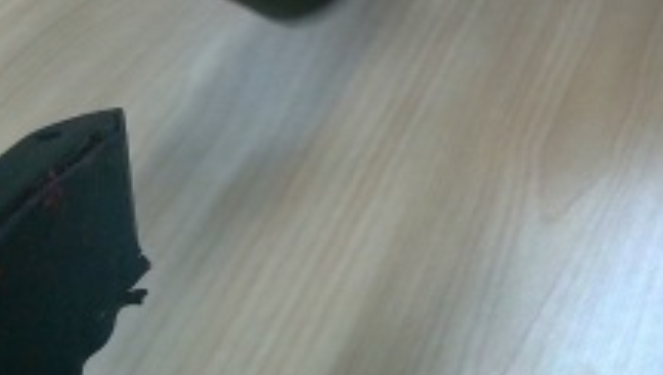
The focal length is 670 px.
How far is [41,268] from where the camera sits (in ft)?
0.212

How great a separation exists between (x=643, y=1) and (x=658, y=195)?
3.23 inches

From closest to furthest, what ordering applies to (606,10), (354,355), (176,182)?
(354,355)
(176,182)
(606,10)

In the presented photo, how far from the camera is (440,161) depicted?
0.219m

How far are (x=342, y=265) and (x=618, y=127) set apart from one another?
0.353 ft

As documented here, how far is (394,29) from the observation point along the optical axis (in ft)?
0.789

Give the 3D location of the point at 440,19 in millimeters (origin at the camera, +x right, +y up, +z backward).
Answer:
(41, 62, -242)

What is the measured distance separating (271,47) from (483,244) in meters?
0.100

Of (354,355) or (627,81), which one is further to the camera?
(627,81)

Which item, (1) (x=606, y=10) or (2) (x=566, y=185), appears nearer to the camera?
(2) (x=566, y=185)

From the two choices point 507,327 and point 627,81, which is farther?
point 627,81

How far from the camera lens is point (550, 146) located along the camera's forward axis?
0.222m

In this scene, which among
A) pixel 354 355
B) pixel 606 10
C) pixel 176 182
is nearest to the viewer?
pixel 354 355

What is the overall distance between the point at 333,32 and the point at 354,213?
70 mm

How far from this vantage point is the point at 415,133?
223 millimetres

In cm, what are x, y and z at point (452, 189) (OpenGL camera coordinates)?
(4.0, 0.0, -21.6)

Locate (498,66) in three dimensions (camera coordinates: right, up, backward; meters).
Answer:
(0.060, 0.044, -0.235)

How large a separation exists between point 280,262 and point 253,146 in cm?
4.1

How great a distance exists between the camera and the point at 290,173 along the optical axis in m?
0.217

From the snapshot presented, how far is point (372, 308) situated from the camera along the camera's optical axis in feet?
0.658

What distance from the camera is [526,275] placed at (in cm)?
20.5

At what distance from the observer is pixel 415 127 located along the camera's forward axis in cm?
22.4
